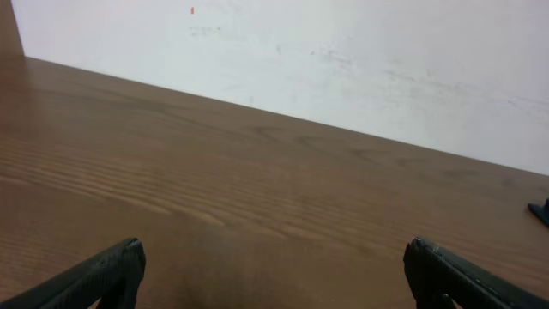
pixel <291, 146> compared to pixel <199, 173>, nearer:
Pixel <199, 173>.
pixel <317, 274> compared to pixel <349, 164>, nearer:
Pixel <317, 274>.
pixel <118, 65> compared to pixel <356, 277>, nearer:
Pixel <356, 277>.
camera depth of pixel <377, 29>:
523 mm.
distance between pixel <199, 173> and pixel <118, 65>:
366 mm.
